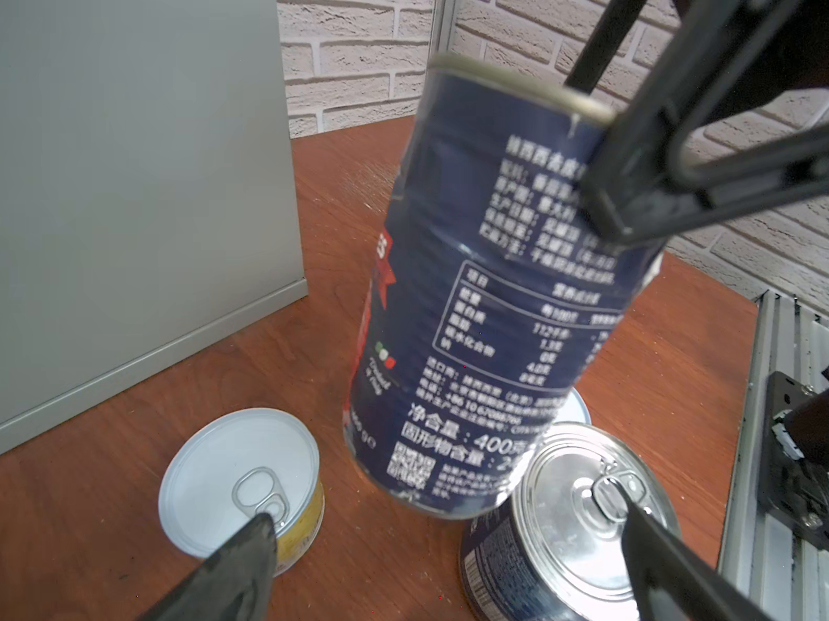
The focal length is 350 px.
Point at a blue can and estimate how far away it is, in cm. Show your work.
Position in the image: (499, 298)
Edge pixels: (441, 516), (566, 89)
Span in the image = sqrt((566 - 441)**2 + (516 - 89)**2) = 445 px
Real span ~ 10.5 cm
Distance from the camera = focal length * real span / span in the image = 350 * 10.5 / 445 = 8.3 cm
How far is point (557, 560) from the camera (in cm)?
15.2
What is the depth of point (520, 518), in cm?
15.8
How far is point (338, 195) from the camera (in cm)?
49.0
